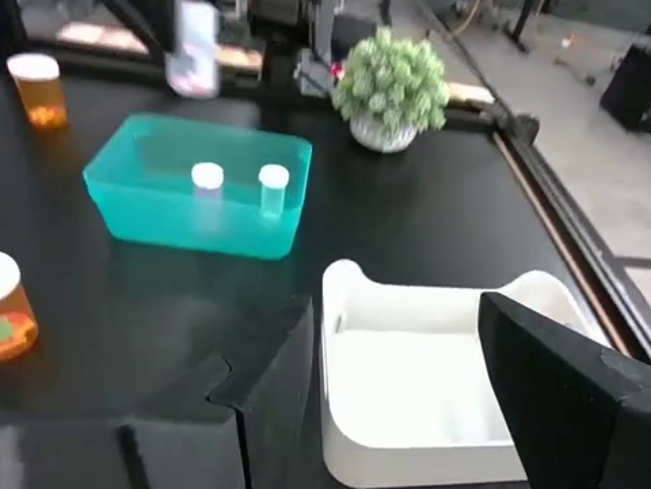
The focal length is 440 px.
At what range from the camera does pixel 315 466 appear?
28.9 cm

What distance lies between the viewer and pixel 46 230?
423 mm

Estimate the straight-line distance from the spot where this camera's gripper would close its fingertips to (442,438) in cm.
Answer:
23.5

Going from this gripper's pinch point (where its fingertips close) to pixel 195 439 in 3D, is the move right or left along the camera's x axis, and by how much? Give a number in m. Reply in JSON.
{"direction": "left", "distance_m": 0.034}

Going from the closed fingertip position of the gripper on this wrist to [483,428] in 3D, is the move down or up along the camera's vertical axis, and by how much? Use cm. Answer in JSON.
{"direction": "down", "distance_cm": 11.6}

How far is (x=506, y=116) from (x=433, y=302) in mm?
494

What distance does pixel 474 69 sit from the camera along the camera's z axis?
11.806ft

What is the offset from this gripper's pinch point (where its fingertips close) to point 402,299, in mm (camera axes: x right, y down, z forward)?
(42, 26, 244)

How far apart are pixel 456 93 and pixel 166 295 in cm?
61.6

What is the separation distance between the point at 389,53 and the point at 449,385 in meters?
0.39

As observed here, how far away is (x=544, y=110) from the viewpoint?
3.19 meters

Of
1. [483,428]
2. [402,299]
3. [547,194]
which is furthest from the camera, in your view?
[547,194]

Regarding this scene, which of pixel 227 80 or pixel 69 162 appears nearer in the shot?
pixel 69 162

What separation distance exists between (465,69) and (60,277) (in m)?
3.79

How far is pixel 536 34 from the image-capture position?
4.72m

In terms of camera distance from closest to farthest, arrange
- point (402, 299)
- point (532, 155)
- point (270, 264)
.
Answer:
1. point (402, 299)
2. point (270, 264)
3. point (532, 155)

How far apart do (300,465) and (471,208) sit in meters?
0.37

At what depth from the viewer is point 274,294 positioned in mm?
398

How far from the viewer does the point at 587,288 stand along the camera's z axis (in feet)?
1.47

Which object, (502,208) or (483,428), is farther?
(502,208)

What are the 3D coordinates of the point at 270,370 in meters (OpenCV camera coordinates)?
(-0.008, 0.020, 0.070)

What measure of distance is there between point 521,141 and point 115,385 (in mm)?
639

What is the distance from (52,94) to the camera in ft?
1.73

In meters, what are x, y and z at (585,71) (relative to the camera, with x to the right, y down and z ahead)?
(2.536, -1.689, 4.048)

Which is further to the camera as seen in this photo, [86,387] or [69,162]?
[69,162]

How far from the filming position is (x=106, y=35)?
0.75 metres

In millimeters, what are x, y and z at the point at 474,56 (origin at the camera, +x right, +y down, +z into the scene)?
(1363, -1719, 3899)
